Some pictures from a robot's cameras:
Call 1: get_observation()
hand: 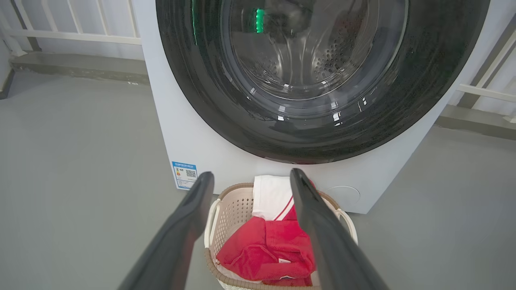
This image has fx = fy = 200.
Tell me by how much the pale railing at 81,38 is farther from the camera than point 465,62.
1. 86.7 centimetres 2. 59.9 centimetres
1.
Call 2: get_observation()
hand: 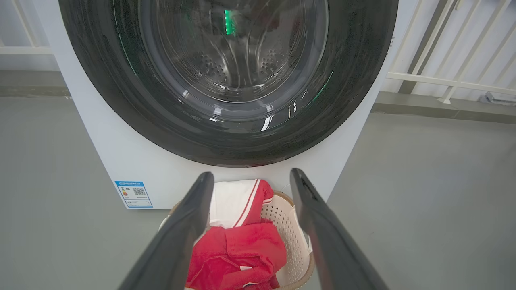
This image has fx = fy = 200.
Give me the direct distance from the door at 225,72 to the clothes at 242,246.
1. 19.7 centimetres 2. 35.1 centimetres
2.
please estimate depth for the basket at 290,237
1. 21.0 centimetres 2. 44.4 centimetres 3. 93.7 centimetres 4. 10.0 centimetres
2.
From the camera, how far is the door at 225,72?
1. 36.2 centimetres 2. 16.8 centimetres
1.
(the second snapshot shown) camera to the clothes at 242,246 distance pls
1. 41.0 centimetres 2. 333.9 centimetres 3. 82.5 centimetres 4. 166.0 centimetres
1.
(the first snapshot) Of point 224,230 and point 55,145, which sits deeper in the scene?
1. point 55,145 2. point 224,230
1.
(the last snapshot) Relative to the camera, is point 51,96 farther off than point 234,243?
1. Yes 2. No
1.
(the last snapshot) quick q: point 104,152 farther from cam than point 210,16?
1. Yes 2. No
1.
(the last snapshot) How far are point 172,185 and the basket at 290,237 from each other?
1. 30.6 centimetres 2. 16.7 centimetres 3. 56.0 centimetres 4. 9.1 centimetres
1.
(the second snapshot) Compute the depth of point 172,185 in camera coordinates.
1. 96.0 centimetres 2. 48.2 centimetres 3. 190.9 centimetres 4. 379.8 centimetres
2.
